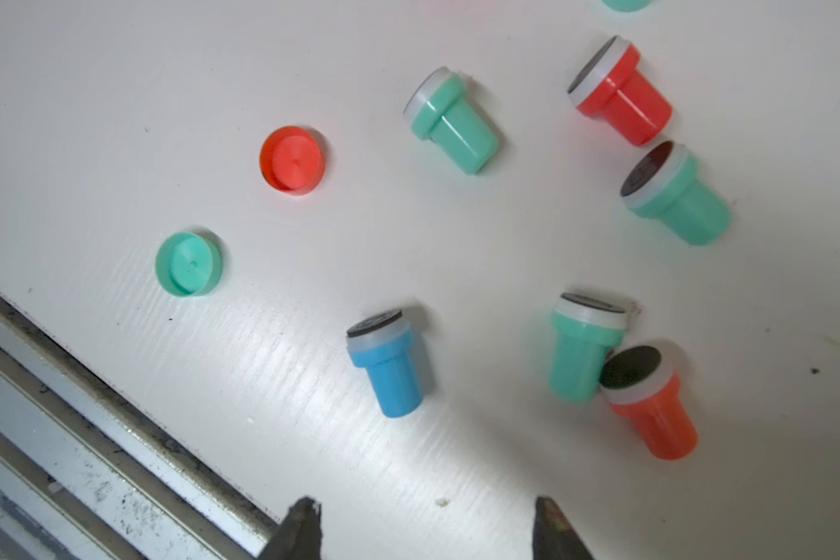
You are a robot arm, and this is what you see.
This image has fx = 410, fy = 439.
Measured side to side, is the red cap at pixel x=292, y=158 larger than 6.2 centimetres? Write 1 for yes and 0 for no.
Answer: 0
hey which is further back, the green stamp at pixel x=583, y=348 or the red cap at pixel x=292, y=158
Answer: the red cap
For this photo, is the green cap at pixel x=187, y=264 or the blue stamp at pixel x=387, y=366 closer to the camera?
Answer: the blue stamp
Let me check the distance from the green stamp at pixel x=583, y=348 to the red stamp at pixel x=650, y=403. Measure in centimeters. Round it. Don't use digits.
Answer: three centimetres
hey which is further back, the red stamp at pixel x=650, y=403 or the metal rail at pixel x=22, y=442
Answer: the metal rail
